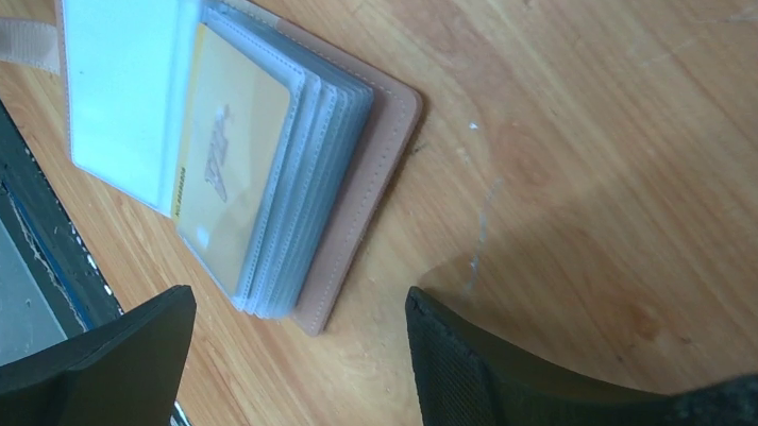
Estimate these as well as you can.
- How far must I push the gripper forward so the fingertips line up with the gold card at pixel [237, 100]? Round it.
- 2 inches
- am i left of the gold card
Answer yes or no.
- No
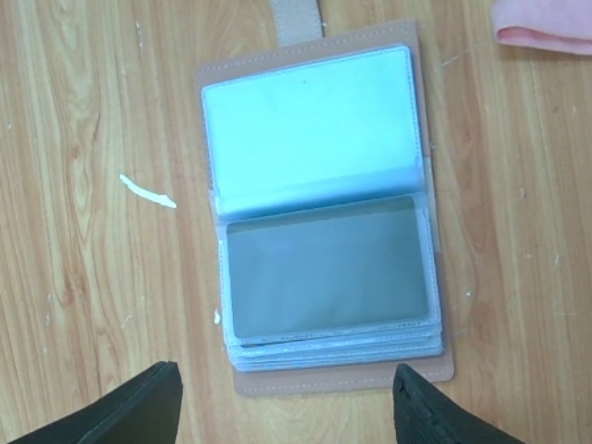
- How far must I push the gripper forward so the fingertips line up with the grey card? Round it.
- 4 inches
- am i left of the grey card
Answer yes or no.
- Yes
